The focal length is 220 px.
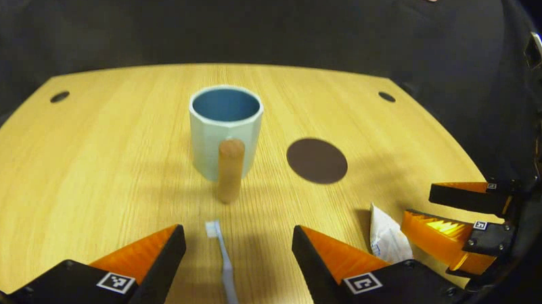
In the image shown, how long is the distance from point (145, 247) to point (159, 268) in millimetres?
22

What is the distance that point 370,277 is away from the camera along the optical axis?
2.77 inches

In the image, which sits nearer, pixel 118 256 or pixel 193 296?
pixel 118 256

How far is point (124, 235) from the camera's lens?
0.527 feet

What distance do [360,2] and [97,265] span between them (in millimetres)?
661

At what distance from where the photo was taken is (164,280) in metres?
0.084

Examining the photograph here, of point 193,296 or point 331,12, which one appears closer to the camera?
point 193,296

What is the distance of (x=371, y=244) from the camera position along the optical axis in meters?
0.195

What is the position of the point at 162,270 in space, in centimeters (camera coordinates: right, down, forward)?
(-5.2, 7.0, 8.4)

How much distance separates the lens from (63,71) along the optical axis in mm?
389

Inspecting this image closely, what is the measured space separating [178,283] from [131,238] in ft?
0.221

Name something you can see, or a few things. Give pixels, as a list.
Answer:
- toothpaste tube (387,235)
- round brown coaster (317,160)
- wooden desktop (91,171)
- pale blue cup (224,130)
- white toothbrush (231,289)

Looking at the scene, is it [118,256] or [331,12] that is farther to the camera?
[331,12]

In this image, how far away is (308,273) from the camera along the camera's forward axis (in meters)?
0.106

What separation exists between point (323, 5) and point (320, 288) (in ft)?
1.977

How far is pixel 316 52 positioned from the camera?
529 millimetres

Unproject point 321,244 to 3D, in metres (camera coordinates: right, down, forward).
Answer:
(0.031, 0.062, 0.117)

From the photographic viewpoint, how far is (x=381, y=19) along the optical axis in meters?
0.405
